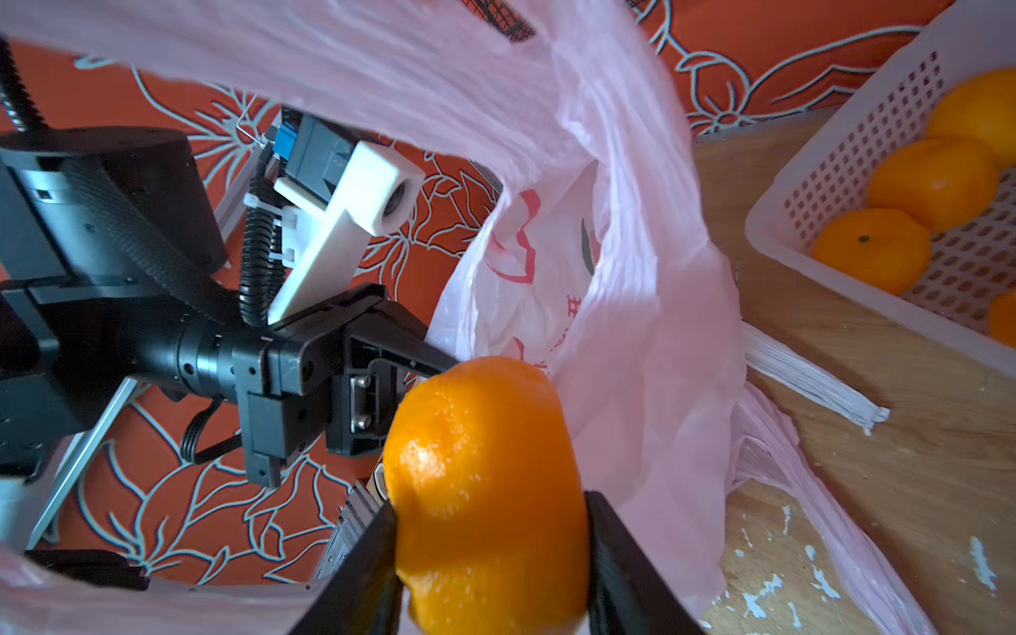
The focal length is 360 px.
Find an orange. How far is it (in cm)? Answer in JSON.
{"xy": [481, 470], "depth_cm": 7.9}
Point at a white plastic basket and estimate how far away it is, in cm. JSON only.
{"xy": [841, 153], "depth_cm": 32.9}
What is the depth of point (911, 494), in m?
0.273
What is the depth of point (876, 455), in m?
0.292
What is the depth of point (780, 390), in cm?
35.2
